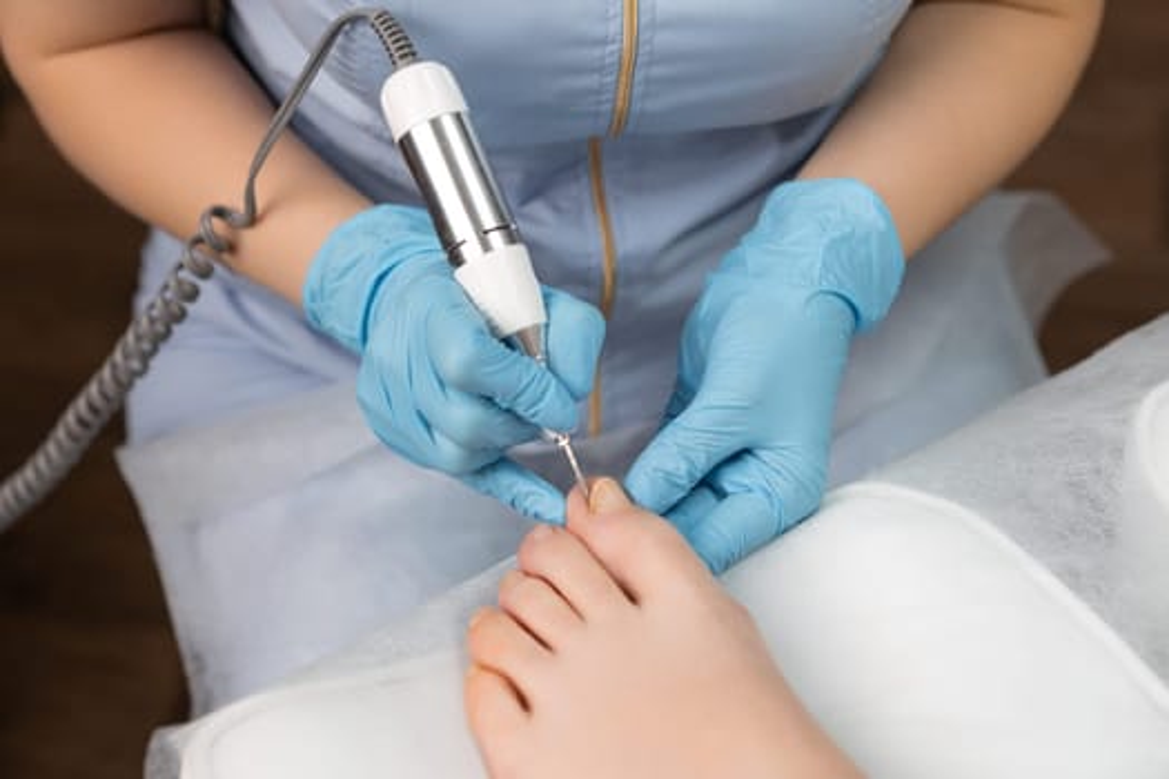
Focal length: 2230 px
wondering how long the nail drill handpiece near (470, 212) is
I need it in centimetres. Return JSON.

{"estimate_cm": 17.9}

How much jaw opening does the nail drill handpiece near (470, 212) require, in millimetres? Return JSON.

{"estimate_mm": 28}

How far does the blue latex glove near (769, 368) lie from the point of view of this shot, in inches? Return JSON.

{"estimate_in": 37.3}

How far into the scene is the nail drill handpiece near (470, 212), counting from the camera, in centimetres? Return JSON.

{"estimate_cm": 85.6}

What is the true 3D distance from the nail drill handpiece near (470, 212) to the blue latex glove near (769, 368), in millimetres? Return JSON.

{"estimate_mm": 163}

